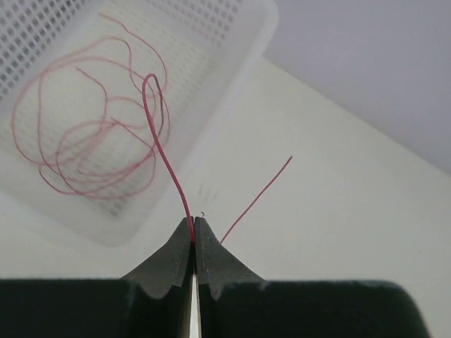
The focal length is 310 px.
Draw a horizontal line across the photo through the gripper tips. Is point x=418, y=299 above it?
no
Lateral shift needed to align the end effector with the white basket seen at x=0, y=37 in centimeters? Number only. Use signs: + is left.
21.1
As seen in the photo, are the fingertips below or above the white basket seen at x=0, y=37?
below
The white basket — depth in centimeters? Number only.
33.4
